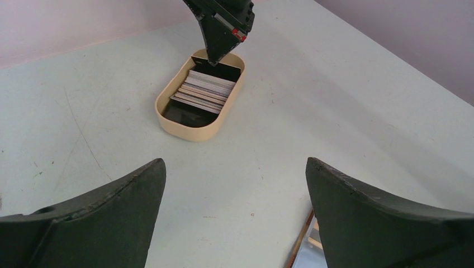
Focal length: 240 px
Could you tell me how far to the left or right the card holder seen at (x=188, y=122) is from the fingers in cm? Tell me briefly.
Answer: 7.5 centimetres to the left.
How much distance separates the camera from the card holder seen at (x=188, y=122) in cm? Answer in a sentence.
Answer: I'd say 37.4 centimetres.
